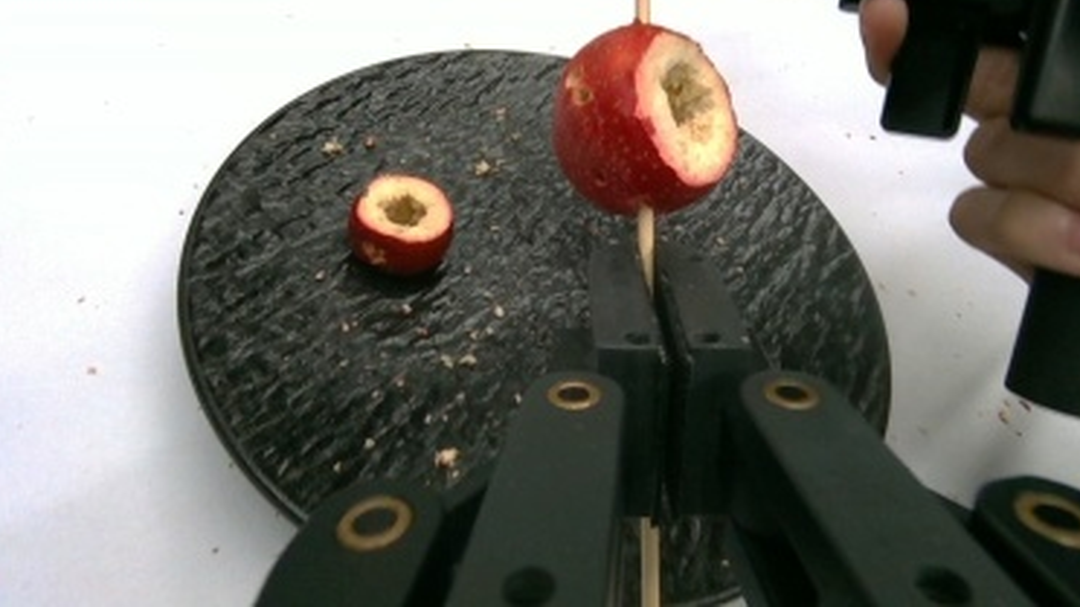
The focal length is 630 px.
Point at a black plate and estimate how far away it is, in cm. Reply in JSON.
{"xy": [364, 370], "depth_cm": 16.1}
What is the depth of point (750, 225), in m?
0.23
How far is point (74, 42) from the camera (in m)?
0.23
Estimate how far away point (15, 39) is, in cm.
22.9
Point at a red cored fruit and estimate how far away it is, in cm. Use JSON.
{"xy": [645, 129], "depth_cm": 7.9}
